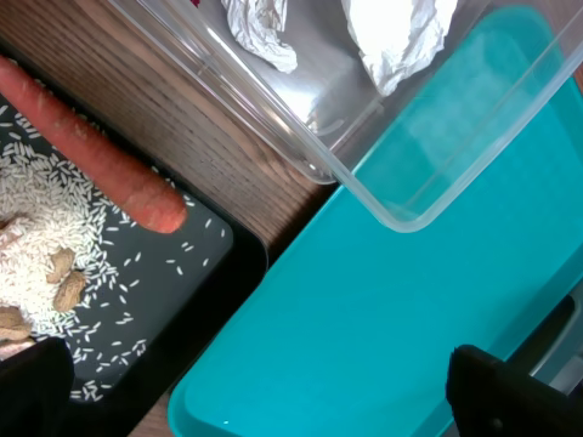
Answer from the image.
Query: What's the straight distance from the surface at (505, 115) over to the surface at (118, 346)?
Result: A straight line from the surface at (505, 115) to the surface at (118, 346) would be 0.269 m long.
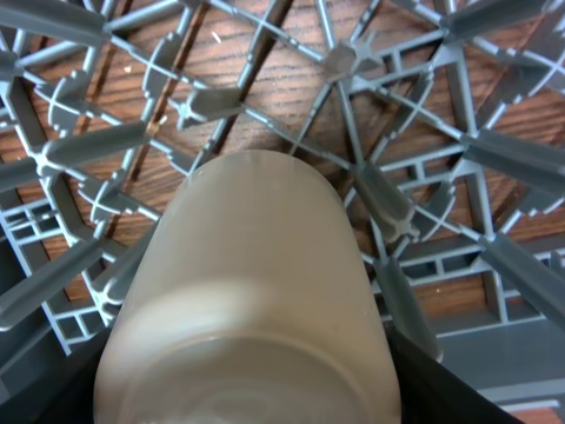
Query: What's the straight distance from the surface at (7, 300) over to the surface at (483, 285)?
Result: A straight line from the surface at (7, 300) to the surface at (483, 285) would be 0.234 m long.
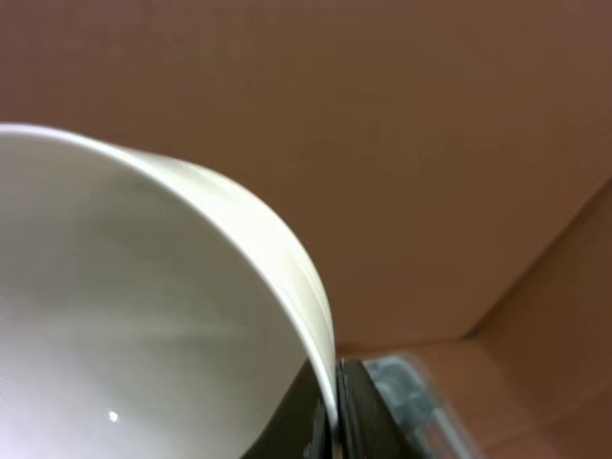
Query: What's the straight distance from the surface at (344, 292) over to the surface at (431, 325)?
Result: A straight line from the surface at (344, 292) to the surface at (431, 325) would be 0.208 m long.
